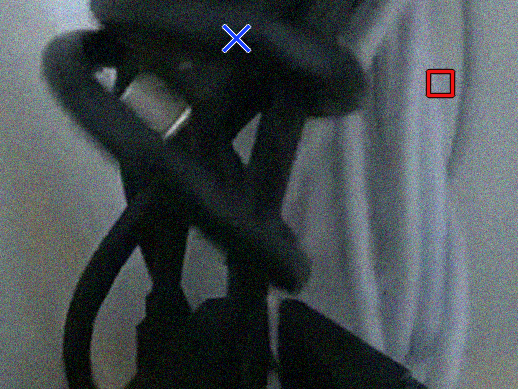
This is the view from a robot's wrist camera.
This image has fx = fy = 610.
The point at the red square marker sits 143mm from the camera.
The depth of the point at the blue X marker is 85mm.
